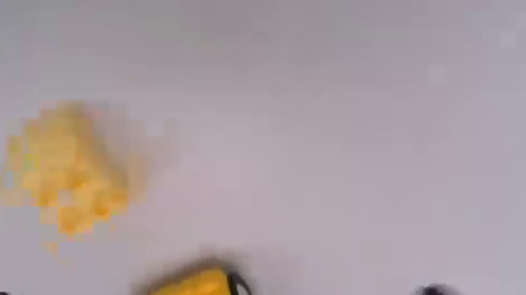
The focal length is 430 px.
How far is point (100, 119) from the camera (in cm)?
18.7
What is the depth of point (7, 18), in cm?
16.7
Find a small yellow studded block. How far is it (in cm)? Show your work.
Pixel: (60, 169)
Opposite edges: (25, 125), (88, 229)
Size in the image = √((88 - 25)² + (229 - 125)²) = 122 px
True size ≈ 5.3 cm
Distance = focal length · true size / size in the image = 430 · 5.3 / 122 = 18.7 cm
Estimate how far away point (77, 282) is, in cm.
22.6
